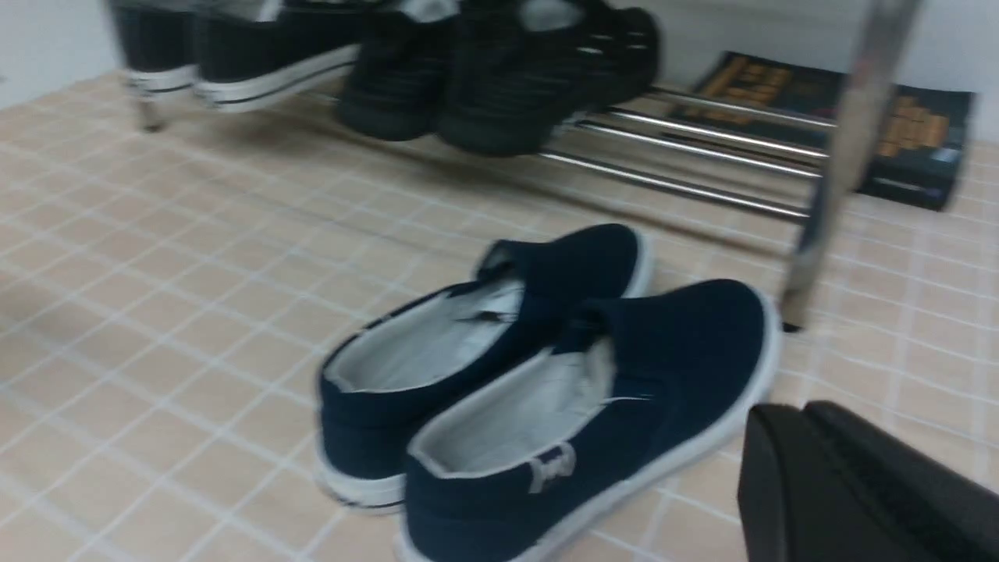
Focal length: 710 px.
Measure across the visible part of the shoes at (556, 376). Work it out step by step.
True size ≈ 24.7 cm
Edges: (354, 508), (706, 280)
Apparent size = √((706 − 354)² + (508 − 280)²) = 419 px
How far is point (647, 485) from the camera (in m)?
0.377
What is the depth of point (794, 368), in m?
0.447
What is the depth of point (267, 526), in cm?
35.6
